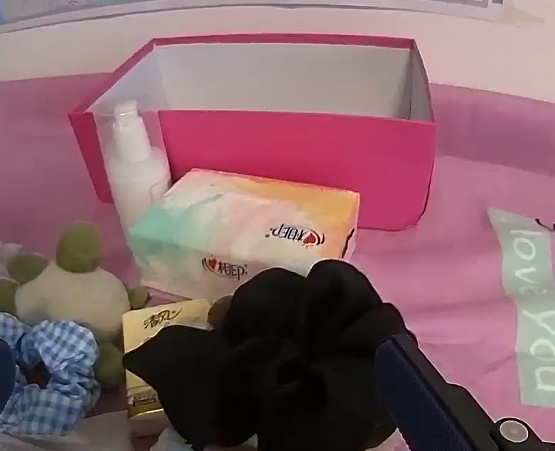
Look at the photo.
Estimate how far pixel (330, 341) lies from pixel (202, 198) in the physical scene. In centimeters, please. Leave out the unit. 14.4
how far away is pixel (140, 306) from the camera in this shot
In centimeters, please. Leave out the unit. 26.3
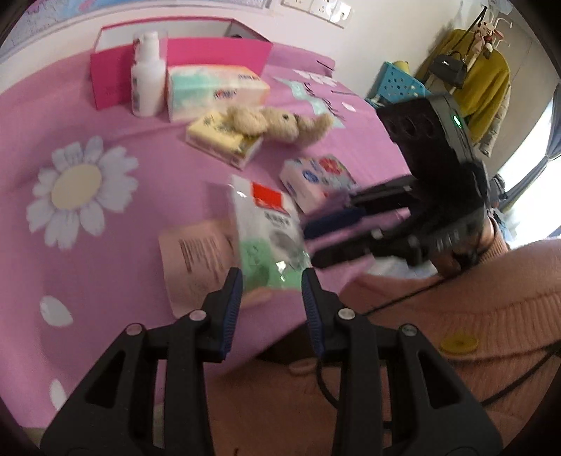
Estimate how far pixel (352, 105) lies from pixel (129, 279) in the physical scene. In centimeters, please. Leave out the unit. 53.1
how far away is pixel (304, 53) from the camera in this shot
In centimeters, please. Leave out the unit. 48.3
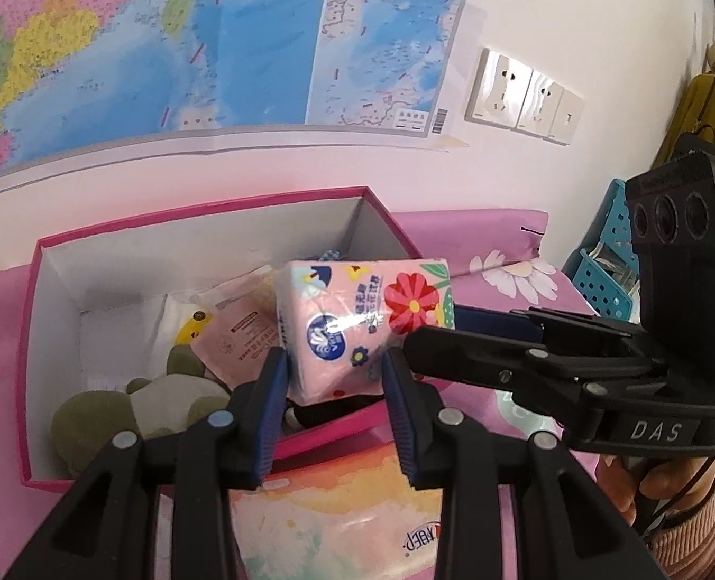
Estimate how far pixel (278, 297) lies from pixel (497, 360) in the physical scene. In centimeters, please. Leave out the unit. 8.2
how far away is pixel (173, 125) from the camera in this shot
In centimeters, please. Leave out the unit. 19.2
